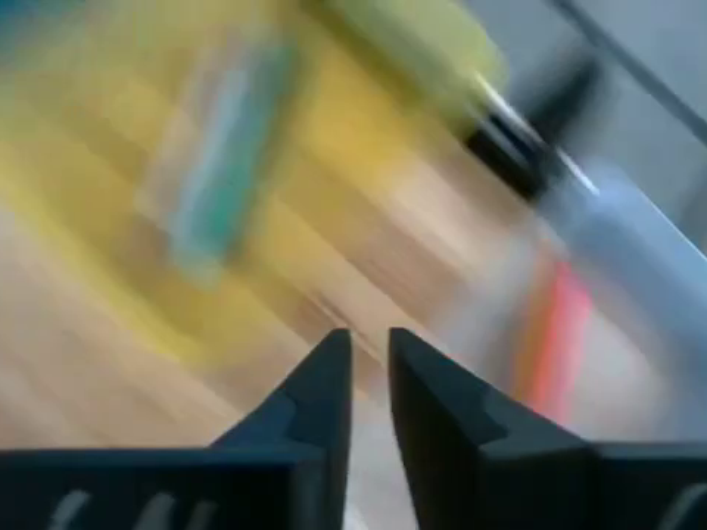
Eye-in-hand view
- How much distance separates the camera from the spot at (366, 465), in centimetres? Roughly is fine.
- 22 cm
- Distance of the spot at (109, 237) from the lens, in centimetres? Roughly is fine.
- 21 cm
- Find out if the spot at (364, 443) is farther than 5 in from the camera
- yes
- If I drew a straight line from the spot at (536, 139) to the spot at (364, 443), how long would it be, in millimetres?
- 188 mm
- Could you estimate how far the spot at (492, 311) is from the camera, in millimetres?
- 259 mm
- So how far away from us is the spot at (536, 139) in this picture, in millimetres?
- 271 mm
